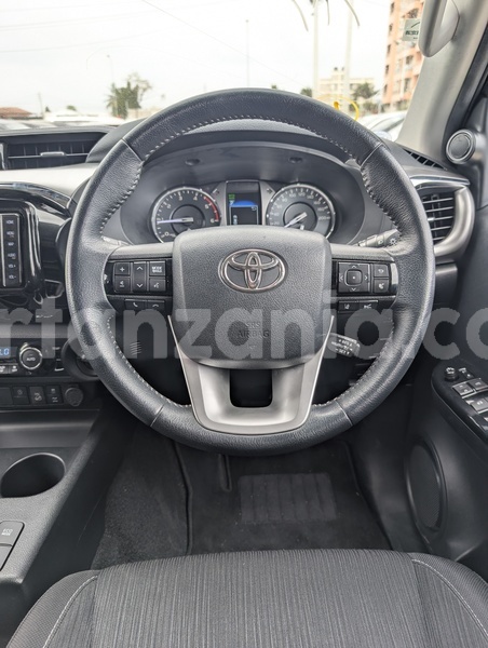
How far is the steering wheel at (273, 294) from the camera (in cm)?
49.0
